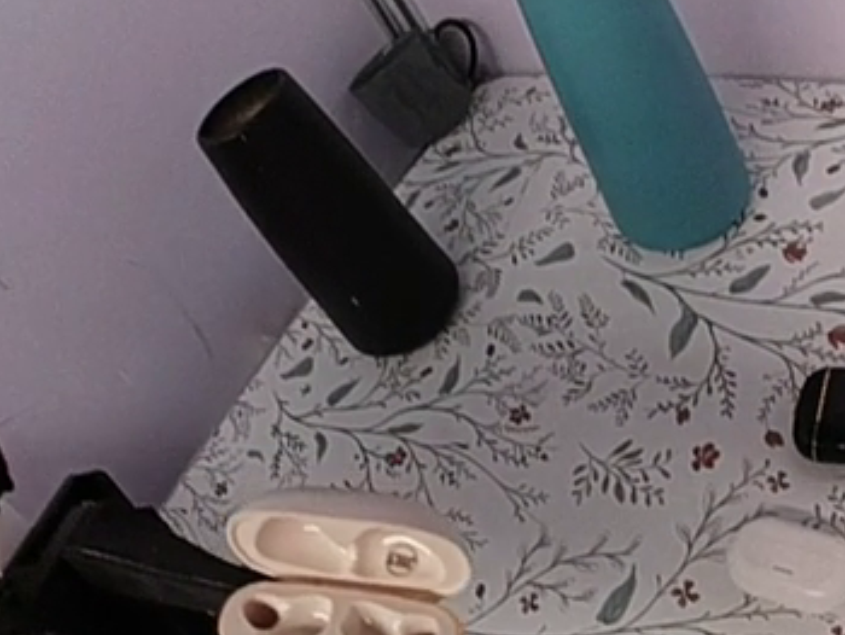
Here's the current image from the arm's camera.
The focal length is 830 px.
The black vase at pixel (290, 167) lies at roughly 47.8 cm from the camera.
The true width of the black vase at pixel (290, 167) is 8.3 cm.
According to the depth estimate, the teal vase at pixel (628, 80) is 44.1 cm from the camera.
